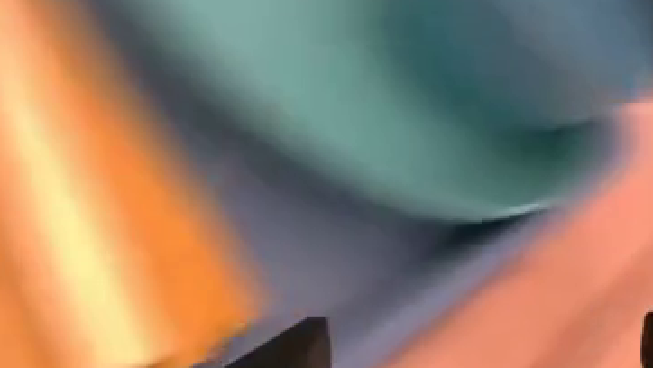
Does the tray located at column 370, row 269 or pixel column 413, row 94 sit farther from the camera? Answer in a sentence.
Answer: Of the two, the tray located at column 370, row 269 and pixel column 413, row 94, the farther is pixel column 413, row 94.
